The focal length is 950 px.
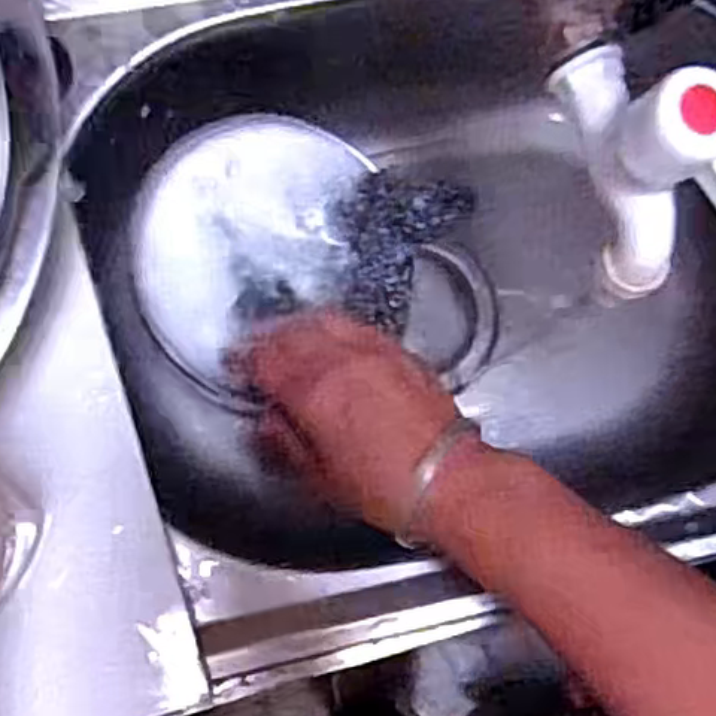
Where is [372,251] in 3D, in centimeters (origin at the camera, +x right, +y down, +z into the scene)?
(0.8, -5.4, 52.0)

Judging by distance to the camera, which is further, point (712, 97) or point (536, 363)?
point (536, 363)

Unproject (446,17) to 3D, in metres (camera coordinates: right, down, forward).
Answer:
(0.054, -0.199, 0.600)

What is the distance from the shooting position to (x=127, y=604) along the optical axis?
42.6cm

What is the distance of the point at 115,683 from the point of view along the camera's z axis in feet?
1.376

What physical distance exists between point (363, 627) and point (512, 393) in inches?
9.20

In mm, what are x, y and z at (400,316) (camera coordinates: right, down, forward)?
(24, -20, 525)

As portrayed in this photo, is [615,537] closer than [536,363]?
Yes

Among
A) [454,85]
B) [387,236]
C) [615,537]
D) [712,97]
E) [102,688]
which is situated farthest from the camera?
[454,85]

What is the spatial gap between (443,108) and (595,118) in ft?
0.990

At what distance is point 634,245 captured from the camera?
0.332 metres

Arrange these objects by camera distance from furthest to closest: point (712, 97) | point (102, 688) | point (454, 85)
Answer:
1. point (454, 85)
2. point (102, 688)
3. point (712, 97)

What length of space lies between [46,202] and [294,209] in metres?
0.197

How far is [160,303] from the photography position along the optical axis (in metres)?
0.522

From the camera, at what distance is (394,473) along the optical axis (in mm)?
403

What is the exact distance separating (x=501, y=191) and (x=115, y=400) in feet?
0.990

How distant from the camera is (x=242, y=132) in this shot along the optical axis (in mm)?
535

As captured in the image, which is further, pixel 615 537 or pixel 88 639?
pixel 88 639

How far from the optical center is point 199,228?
52.7cm

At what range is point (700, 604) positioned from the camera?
1.147 feet

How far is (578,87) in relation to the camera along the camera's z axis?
12.95 inches

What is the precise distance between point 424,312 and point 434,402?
0.214m

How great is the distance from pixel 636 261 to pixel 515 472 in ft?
0.350
